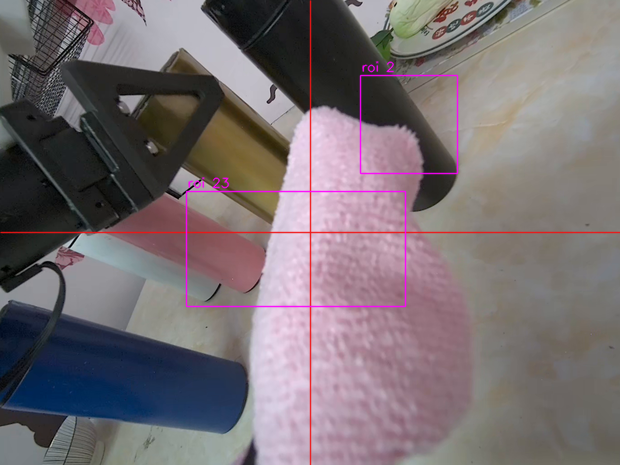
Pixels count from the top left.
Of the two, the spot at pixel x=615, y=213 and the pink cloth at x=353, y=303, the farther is the spot at pixel x=615, y=213.
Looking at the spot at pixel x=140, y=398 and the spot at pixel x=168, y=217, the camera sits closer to the spot at pixel x=140, y=398.
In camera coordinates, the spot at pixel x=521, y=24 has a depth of 288 mm.
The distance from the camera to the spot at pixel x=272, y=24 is 160 mm.
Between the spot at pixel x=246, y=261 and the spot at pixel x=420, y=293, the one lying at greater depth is the spot at pixel x=246, y=261.
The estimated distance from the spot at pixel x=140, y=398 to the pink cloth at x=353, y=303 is 292 mm.
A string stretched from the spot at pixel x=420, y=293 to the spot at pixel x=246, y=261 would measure 354 mm.
